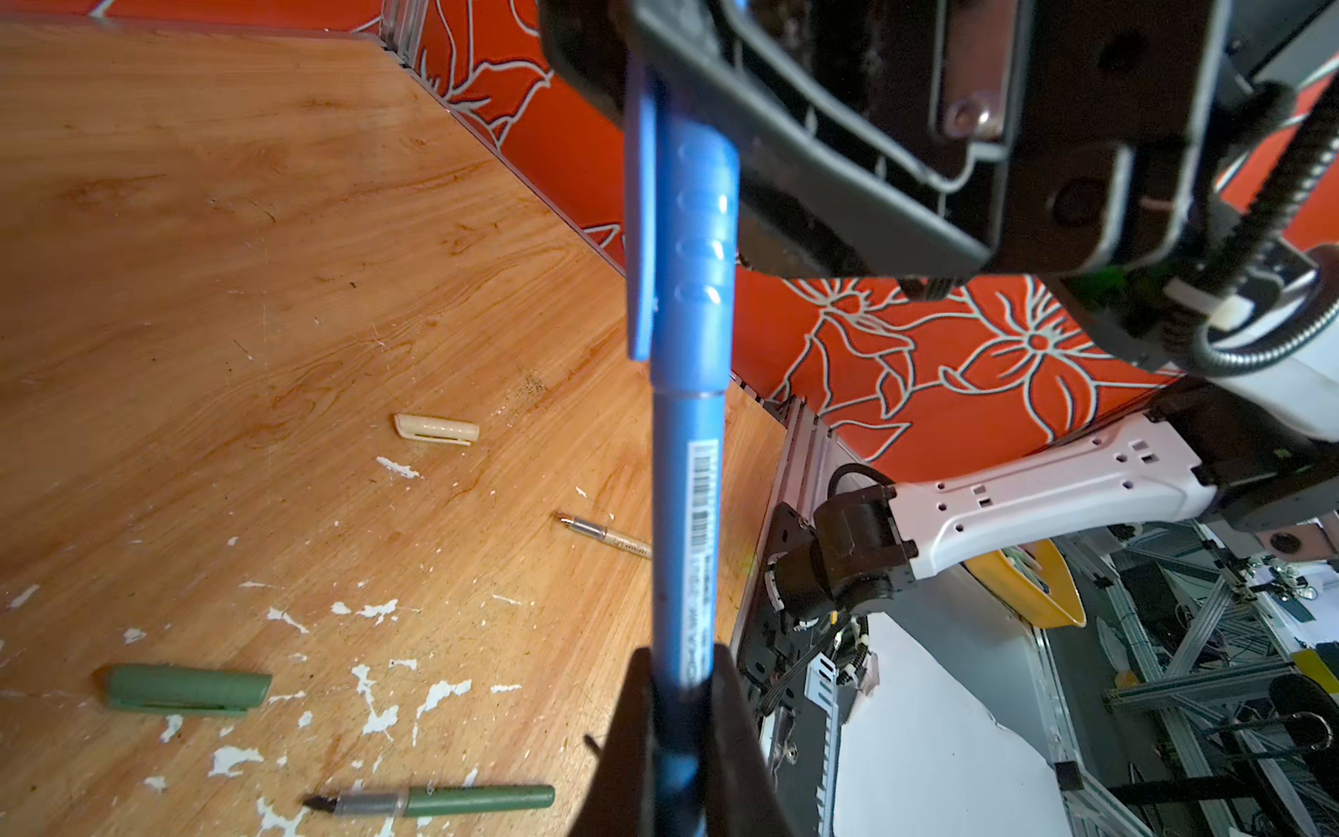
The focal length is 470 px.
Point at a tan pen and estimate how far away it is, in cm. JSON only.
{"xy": [583, 527], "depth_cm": 38.4}
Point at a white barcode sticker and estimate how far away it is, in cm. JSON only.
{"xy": [704, 451], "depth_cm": 7.2}
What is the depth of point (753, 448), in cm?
58.9
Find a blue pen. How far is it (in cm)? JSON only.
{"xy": [681, 161], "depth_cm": 6.6}
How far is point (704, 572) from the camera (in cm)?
7.7
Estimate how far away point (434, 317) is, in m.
0.417
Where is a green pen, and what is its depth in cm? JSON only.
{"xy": [495, 797], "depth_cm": 26.1}
